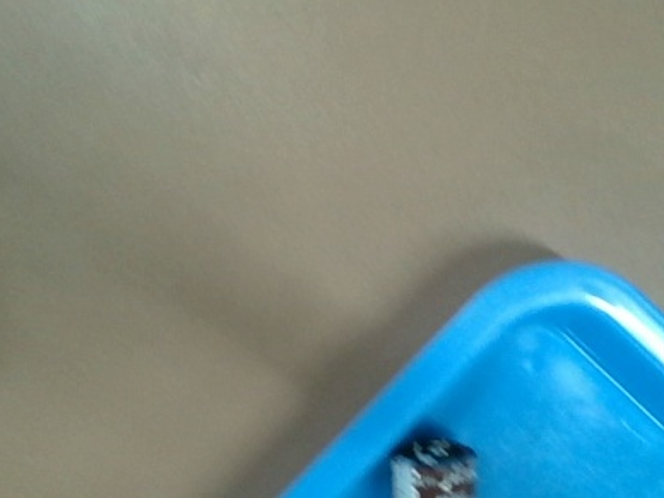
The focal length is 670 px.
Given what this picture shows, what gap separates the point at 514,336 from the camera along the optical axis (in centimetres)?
23.7

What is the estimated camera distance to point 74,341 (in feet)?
0.820

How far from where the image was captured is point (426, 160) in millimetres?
239

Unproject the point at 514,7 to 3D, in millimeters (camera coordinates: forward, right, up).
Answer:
(235, 63, 82)

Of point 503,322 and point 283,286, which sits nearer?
point 503,322

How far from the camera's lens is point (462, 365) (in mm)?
211

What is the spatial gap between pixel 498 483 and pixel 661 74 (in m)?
0.156

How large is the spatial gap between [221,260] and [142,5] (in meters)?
0.095

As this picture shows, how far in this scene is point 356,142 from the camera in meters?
0.241

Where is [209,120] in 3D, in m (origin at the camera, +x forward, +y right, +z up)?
(0.244, -0.044, 0.046)

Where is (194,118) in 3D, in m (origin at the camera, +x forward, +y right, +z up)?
(0.244, -0.050, 0.046)

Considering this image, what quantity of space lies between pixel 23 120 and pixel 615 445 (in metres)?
0.248

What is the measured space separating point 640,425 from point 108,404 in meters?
0.199

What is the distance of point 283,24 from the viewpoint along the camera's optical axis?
0.240 m

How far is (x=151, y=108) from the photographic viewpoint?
24.5 cm

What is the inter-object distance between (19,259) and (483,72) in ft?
0.601

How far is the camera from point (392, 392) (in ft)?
0.697

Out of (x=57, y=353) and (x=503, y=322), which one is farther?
(x=57, y=353)

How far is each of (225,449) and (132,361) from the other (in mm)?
49

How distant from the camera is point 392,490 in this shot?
0.241m
